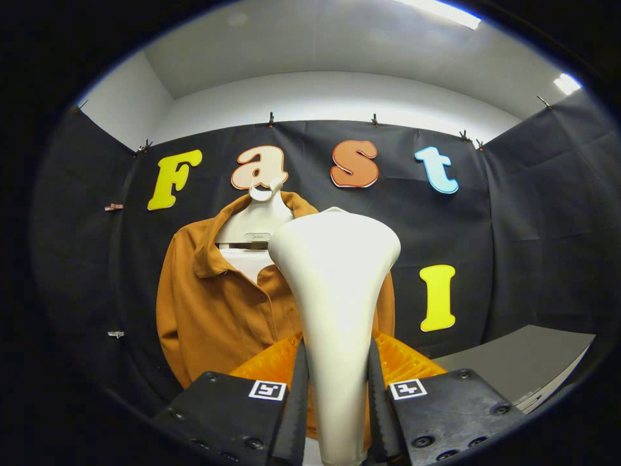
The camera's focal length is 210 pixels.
Which is farther from the spot the photo was taken from, pixel [493, 133] or pixel [252, 321]?

pixel [493, 133]

Relative to the camera, is pixel [413, 92] nearer than pixel [194, 337]?

no

Depth of pixel [491, 224] from the viewer?

roughly 30.7 inches

Say whether pixel [268, 281] is located less than 9 inches from the camera that shot this.

no

Tell me how far into the scene pixel [259, 222] sits, measured from the camera.

roughly 14.1 inches

